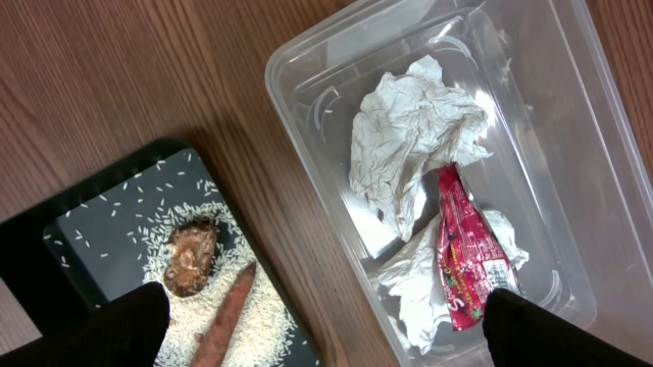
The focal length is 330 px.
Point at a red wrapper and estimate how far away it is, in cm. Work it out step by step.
Location: (474, 268)
Edge pixels: (437, 253), (494, 237)
Apparent span = √((494 − 437)² + (253 − 237)²) = 59 px
Actual span ≈ 4.7 cm
Depth = focal length × actual span ÷ apparent span = 330 × 4.7 ÷ 59 = 26.3 cm
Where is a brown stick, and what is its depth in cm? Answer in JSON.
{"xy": [211, 351], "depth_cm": 28.7}
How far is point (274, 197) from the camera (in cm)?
30.2
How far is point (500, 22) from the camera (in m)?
0.277
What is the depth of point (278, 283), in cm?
30.4
